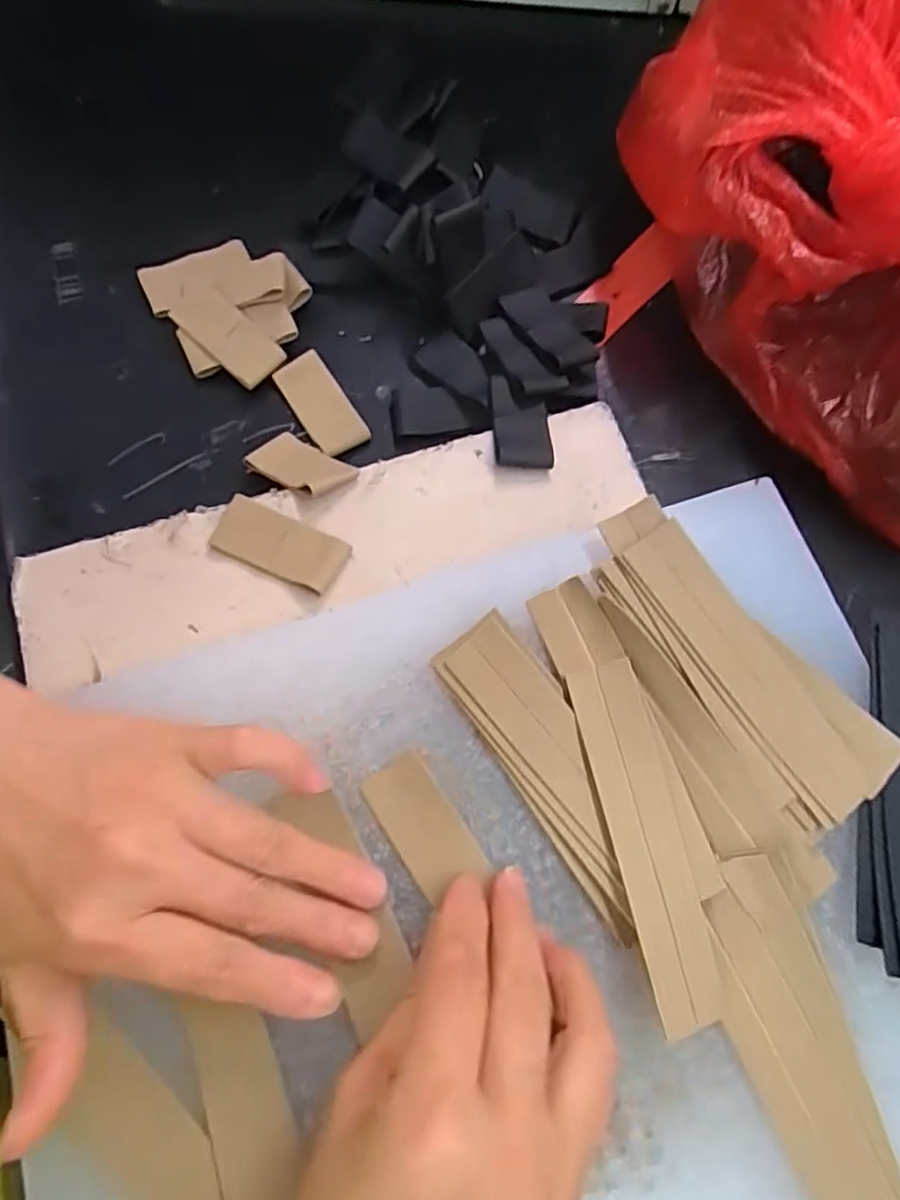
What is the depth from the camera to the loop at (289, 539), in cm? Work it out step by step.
Edge pixels: (218, 519), (340, 574)
Real size across the view ≈ 6.2 cm
Size in pixels = √((340 − 218)² + (574 − 519)²) = 134 px
Focal length ≈ 640 px
Distance = focal length × real size / size in pixels = 640 × 6.2 / 134 = 29.6 cm
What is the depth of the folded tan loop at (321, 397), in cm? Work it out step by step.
Edge pixels: (290, 362), (350, 450)
Real size across the view ≈ 5.8 cm
Size in pixels = √((350 − 290)² + (450 − 362)²) = 107 px
Distance = focal length × real size / size in pixels = 640 × 5.8 / 107 = 34.7 cm
